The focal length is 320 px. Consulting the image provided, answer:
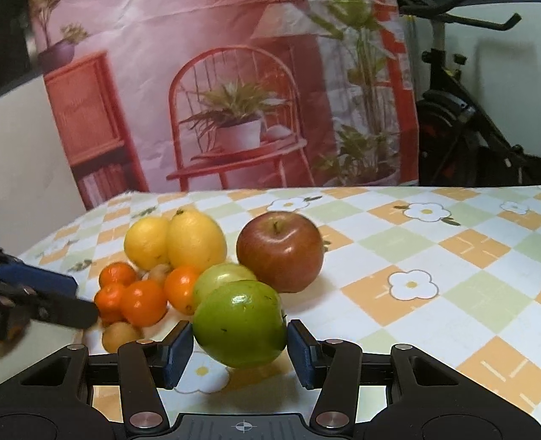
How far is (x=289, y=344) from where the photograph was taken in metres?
0.130

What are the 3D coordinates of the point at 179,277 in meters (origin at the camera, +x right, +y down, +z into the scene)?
(-0.069, 0.043, 0.232)

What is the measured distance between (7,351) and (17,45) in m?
1.416

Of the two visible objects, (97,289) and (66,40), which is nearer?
(97,289)

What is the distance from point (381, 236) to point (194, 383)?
0.216 m

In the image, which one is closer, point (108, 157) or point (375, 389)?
point (375, 389)

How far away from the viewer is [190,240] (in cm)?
25.6

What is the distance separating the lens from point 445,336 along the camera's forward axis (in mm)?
166

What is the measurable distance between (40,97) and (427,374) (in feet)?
4.380

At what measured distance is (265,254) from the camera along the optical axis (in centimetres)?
21.5

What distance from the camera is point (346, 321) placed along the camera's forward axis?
0.653 feet

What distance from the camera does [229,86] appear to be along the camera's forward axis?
0.875 meters

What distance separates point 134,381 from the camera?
68 millimetres

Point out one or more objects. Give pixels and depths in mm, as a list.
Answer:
- green apple (240, 323): 126 mm

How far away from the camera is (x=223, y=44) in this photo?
82.7 cm

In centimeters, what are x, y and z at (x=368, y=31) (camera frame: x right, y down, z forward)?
(35.8, -67.3, 94.8)

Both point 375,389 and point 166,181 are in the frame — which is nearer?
point 375,389

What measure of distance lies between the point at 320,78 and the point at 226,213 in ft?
2.409
